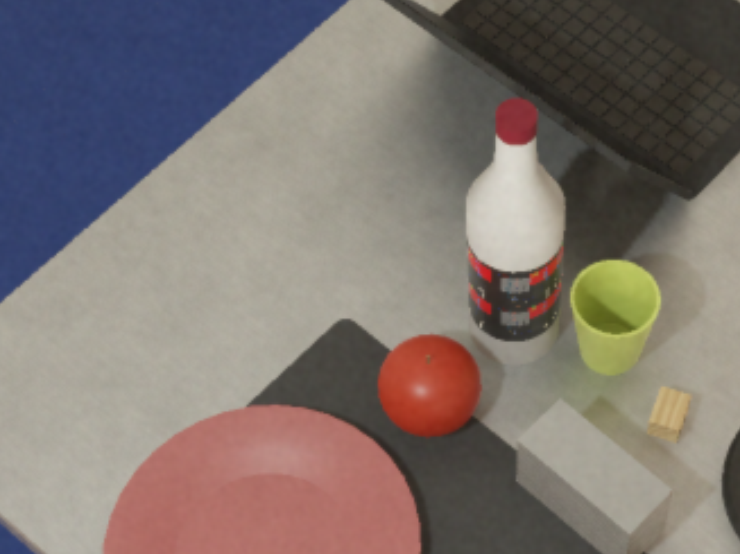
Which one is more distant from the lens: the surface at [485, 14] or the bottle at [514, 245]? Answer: the surface at [485, 14]
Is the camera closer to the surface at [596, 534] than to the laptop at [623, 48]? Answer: yes
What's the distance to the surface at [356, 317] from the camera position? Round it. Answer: 1.6m
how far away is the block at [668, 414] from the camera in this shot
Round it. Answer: 1.5m
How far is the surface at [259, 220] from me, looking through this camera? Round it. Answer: 1.6m
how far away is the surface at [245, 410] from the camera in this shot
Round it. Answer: 1.5m
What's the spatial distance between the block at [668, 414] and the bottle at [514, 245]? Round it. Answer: 0.2m
